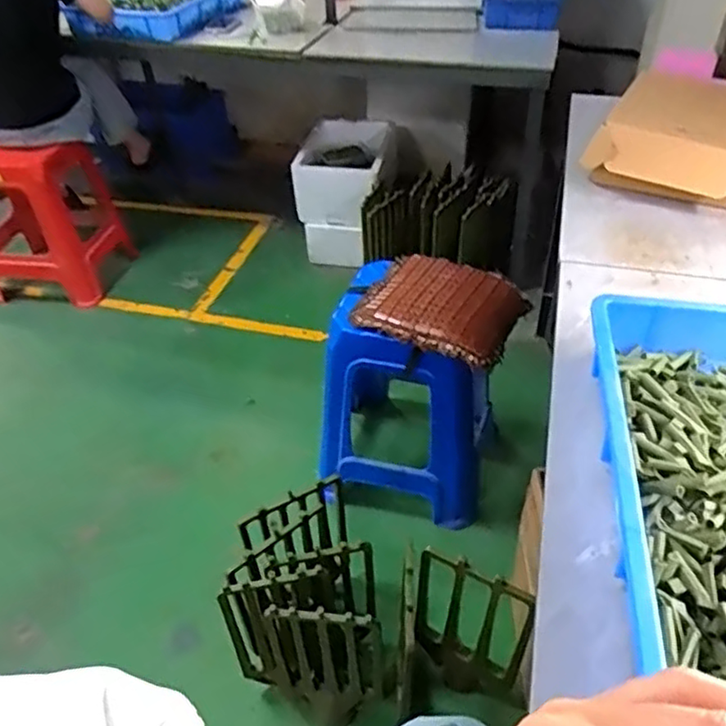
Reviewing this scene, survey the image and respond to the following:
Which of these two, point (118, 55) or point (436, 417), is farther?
point (118, 55)

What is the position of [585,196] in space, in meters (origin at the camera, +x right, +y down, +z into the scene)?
(0.383, -0.285, 1.102)

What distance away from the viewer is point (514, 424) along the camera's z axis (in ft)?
5.19

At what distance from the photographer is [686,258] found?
95.7cm

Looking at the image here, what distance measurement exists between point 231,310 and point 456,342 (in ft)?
3.92

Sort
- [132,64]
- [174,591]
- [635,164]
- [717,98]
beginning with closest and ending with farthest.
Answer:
[635,164], [717,98], [174,591], [132,64]

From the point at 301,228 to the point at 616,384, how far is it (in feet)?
5.45

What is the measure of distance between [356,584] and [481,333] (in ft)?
1.92

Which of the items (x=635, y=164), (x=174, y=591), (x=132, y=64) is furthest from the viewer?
(x=132, y=64)

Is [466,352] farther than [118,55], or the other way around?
[118,55]

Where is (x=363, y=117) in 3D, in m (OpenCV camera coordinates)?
(0.005, -0.855, 2.302)

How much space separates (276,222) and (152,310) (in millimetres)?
537

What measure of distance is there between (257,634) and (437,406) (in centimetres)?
57.4

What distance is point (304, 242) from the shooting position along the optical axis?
219.5 cm

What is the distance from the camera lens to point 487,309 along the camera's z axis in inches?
48.93

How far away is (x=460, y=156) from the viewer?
2.39 metres

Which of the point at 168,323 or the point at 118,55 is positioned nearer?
the point at 118,55

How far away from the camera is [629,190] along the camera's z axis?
3.688 feet

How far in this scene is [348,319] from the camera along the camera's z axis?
127.1 cm

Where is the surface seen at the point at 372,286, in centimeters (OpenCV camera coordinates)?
(2.1, -15.5, 132.3)

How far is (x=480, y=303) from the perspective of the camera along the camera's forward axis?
4.075ft

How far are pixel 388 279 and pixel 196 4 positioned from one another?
1046 mm

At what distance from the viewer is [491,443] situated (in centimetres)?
153.7
